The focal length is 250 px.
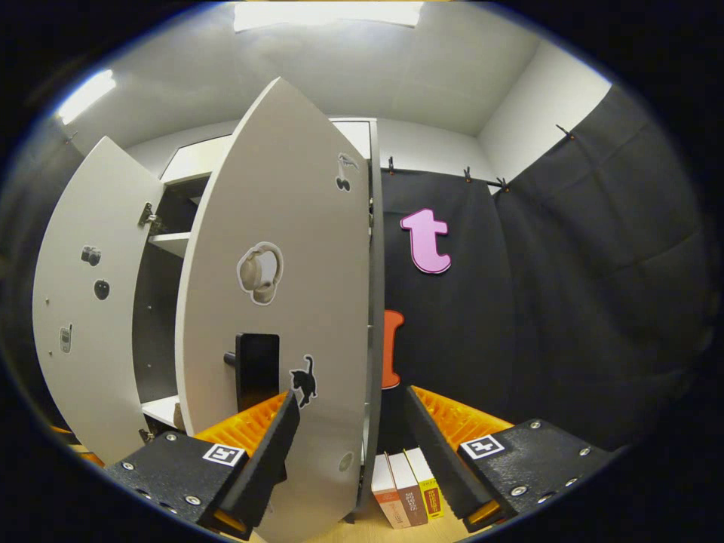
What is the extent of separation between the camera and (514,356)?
0.713 meters

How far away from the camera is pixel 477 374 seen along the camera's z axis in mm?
702

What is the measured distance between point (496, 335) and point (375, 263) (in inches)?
26.78

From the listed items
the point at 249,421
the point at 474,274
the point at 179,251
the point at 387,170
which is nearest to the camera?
the point at 249,421

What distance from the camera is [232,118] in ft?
5.339

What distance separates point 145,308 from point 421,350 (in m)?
0.823

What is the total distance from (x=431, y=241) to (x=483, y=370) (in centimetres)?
57.8

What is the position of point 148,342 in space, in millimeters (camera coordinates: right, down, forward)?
(-495, 188, 370)

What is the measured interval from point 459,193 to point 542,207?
1.291 feet

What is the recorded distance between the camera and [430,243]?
890 mm

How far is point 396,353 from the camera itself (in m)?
0.763

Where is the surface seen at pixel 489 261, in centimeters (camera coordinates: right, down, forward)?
(49.9, -4.7, 84.7)

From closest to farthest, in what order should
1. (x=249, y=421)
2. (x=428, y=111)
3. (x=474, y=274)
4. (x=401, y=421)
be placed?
1. (x=249, y=421)
2. (x=401, y=421)
3. (x=474, y=274)
4. (x=428, y=111)

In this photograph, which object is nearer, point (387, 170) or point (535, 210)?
point (535, 210)

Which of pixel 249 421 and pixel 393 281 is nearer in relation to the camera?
pixel 249 421

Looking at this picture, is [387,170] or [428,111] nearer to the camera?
[387,170]

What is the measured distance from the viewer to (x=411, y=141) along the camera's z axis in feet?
5.816

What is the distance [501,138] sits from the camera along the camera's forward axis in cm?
148.7

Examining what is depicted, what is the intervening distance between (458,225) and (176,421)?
1.125 metres

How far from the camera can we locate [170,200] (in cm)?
42.8

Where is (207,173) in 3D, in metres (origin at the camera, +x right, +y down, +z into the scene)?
(-0.330, -0.247, 0.399)

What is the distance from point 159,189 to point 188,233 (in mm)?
181

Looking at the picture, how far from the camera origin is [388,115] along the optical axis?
1814 millimetres
